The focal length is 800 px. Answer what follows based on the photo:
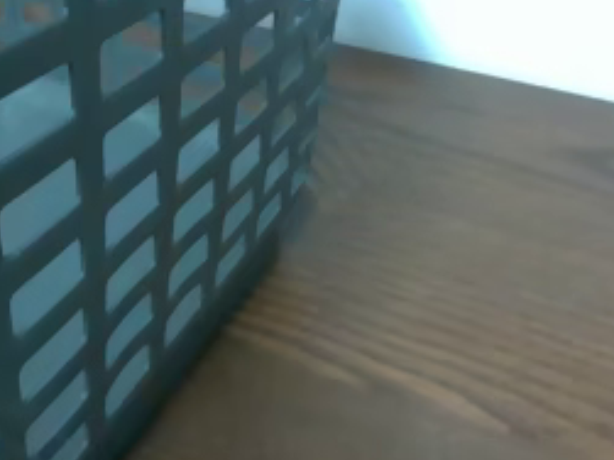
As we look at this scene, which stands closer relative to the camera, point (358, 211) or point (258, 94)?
point (258, 94)

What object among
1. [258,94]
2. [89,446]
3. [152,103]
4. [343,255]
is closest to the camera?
[152,103]

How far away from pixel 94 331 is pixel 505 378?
0.637ft

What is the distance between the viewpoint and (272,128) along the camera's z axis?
1.007 ft

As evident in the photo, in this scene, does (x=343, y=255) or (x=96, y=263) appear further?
(x=343, y=255)

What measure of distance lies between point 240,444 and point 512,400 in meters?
0.12

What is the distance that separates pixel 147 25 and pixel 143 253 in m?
0.07

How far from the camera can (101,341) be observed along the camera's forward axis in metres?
0.23

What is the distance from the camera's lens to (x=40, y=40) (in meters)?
0.16

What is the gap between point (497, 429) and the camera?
0.32 metres

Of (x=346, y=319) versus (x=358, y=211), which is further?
(x=358, y=211)

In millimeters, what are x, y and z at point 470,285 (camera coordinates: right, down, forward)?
(83, 28, 399)

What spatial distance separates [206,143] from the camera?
0.27 meters

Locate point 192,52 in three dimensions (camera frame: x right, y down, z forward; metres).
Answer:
(-0.031, -0.048, 0.220)

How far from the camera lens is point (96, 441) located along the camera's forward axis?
25.2 cm

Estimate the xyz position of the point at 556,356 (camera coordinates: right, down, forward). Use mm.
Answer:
(114, 58, 356)

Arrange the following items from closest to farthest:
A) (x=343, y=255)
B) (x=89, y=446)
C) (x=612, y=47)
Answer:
1. (x=89, y=446)
2. (x=343, y=255)
3. (x=612, y=47)

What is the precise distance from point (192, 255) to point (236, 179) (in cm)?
3.2

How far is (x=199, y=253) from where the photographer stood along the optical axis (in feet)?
0.94

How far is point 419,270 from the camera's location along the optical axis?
407 millimetres

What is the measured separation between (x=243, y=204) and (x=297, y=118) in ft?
0.15

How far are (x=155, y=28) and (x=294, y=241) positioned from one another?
22.0cm

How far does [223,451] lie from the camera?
11.99 inches
